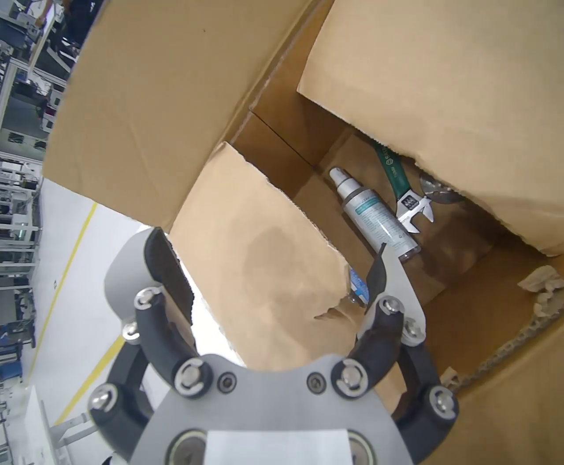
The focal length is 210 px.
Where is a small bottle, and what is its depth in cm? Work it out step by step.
Pixel: (365, 207)
Edge pixels: (332, 167), (406, 259)
Apparent span = √((406 - 332)² + (259 - 167)²) = 118 px
Real span ≈ 14.7 cm
Distance = focal length · real span / apparent span = 210 · 14.7 / 118 = 26.2 cm
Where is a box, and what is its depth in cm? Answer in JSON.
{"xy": [265, 267], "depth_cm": 15.4}
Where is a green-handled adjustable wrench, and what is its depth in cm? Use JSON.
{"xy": [410, 202], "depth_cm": 24.6}
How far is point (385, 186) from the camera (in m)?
0.262
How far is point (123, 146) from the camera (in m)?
0.193
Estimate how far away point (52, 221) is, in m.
2.945
